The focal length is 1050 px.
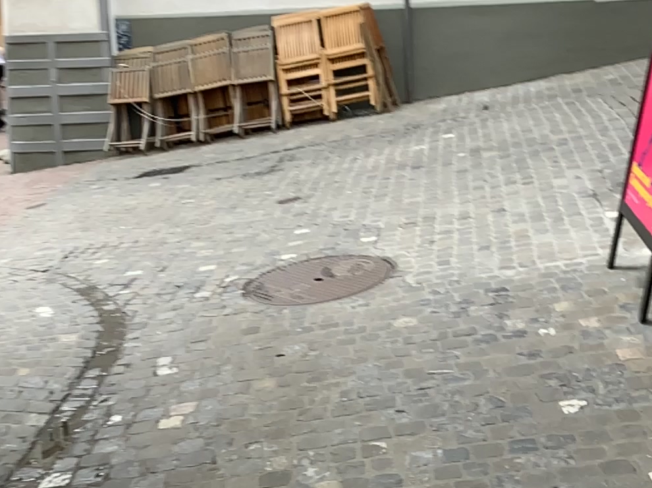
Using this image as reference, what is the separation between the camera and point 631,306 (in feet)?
12.8

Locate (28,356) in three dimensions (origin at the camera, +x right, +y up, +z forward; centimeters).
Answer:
(-120, -45, 433)

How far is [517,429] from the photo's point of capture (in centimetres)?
316

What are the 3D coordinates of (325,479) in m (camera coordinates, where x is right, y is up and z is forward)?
(0.00, -0.68, 3.06)

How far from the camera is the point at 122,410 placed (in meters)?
3.73

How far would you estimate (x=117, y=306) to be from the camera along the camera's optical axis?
487 centimetres

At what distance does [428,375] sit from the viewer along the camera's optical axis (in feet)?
11.9

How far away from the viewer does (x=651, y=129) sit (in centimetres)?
381

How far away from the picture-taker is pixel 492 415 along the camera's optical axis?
3273mm

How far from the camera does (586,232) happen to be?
15.6 feet

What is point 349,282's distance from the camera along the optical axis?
464cm
